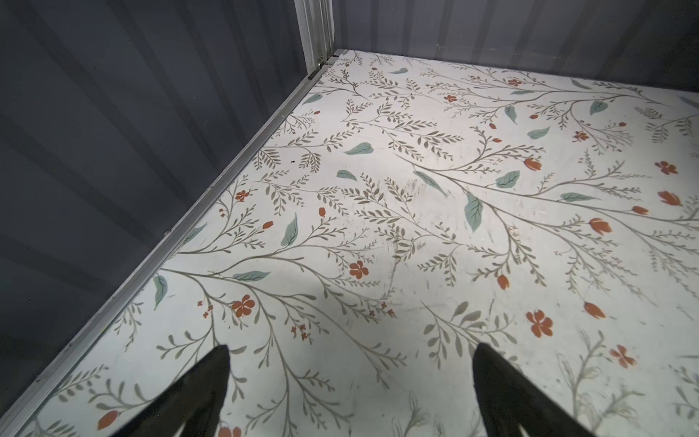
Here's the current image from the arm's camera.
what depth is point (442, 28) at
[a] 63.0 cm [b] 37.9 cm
[b] 37.9 cm
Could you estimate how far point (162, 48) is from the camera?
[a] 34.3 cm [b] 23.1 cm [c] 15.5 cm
[b] 23.1 cm
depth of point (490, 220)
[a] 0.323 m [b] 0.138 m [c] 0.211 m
[c] 0.211 m
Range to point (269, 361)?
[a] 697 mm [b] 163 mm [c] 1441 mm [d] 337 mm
[b] 163 mm
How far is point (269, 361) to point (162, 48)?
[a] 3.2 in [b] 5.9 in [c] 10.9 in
[c] 10.9 in
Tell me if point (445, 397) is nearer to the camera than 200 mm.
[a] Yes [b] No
[a] Yes
